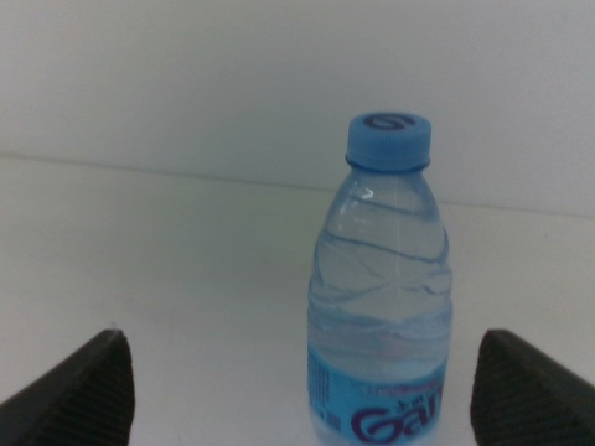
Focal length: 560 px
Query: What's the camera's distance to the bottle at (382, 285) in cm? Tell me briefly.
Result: The depth is 23.6 centimeters.
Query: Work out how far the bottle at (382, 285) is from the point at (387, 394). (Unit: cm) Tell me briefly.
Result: Best guess: 4.9 centimeters.
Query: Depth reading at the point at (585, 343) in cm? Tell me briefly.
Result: Maybe 36.3 centimeters.
